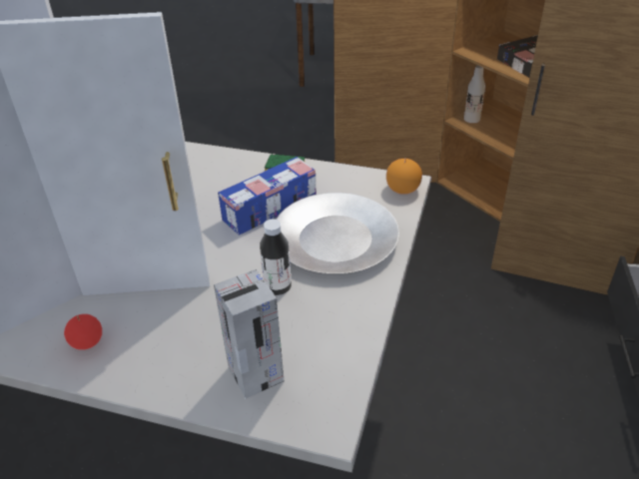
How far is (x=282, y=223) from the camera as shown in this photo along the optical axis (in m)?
1.370

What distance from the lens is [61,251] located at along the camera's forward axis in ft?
3.837

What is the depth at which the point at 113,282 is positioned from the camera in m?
1.225

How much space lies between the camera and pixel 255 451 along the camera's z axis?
1.726 metres

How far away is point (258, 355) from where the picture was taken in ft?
3.295

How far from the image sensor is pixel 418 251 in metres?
2.324

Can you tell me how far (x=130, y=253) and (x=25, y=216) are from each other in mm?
188

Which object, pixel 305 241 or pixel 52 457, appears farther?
pixel 52 457

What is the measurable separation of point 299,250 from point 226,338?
0.335 m

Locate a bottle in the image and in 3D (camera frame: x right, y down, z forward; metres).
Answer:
(276, 258), at (-0.079, 0.035, 1.173)

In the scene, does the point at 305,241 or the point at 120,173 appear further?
the point at 305,241

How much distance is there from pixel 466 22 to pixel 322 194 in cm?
115.7

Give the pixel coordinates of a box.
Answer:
[266, 195]

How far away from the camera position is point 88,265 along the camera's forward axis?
3.914 feet

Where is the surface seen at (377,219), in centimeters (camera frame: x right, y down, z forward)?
(12.5, -4.4, 138.2)

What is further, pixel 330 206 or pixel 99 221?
pixel 330 206

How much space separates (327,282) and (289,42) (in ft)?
9.137

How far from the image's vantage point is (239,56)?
11.870ft

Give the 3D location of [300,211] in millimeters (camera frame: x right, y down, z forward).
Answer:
(-42, -62, 1406)
